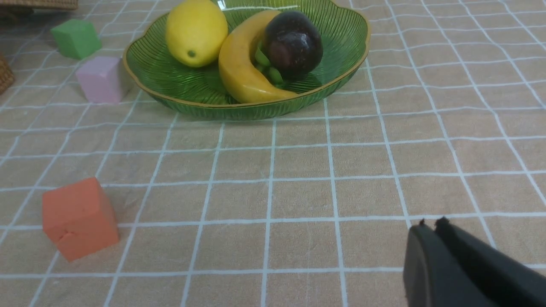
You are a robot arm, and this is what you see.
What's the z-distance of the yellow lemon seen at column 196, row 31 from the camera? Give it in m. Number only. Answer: 0.384
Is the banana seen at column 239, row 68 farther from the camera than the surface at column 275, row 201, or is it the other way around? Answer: banana seen at column 239, row 68
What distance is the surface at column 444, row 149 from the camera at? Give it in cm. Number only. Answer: 30.5
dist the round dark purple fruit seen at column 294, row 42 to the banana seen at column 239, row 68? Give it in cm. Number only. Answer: 5.6
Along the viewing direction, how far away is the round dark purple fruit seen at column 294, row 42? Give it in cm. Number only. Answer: 35.0
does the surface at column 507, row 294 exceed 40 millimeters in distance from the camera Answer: yes
